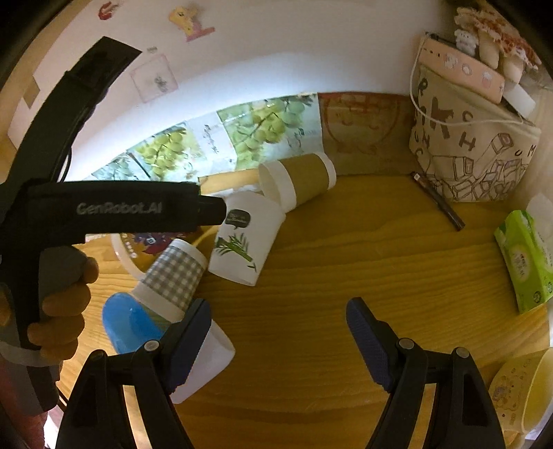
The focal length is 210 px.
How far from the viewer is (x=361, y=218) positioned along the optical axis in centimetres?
25.4

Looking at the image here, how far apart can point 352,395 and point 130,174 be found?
0.546m

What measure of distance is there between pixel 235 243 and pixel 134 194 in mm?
140

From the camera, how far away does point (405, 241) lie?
0.226m

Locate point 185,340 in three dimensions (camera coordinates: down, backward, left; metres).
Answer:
(0.043, -0.081, 0.042)

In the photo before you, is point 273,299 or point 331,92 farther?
point 331,92

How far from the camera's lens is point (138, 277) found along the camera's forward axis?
23.3 cm

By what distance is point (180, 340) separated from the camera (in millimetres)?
78

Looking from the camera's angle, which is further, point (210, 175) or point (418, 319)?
point (210, 175)

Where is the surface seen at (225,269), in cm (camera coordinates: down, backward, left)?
(2.5, -19.7, 5.1)

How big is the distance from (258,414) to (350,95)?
16.71 inches

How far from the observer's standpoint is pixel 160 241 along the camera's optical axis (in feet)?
0.776

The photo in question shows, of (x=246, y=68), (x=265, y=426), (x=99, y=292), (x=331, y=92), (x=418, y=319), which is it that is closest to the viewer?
(x=265, y=426)

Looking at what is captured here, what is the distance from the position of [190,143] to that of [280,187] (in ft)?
0.737

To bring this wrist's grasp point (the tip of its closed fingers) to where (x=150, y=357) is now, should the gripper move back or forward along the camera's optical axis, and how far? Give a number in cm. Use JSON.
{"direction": "back", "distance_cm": 6.6}

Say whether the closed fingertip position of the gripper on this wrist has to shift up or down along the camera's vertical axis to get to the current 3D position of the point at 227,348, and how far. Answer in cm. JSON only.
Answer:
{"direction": "down", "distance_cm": 5.9}

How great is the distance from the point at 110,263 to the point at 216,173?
0.268 metres

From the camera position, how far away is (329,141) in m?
0.329

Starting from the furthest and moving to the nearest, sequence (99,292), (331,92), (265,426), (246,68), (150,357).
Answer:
(99,292), (331,92), (246,68), (265,426), (150,357)

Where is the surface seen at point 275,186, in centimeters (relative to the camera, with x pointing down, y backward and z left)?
(-6.3, -23.0, 0.5)

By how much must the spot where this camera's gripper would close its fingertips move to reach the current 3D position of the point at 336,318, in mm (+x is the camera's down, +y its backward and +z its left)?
(40, -73, -56)

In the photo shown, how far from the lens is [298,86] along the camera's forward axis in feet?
0.805

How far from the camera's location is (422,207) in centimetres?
24.3

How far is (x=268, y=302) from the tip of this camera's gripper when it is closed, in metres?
0.100

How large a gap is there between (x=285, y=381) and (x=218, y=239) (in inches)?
6.24

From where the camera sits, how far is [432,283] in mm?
194

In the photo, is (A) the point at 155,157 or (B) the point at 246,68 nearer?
(B) the point at 246,68
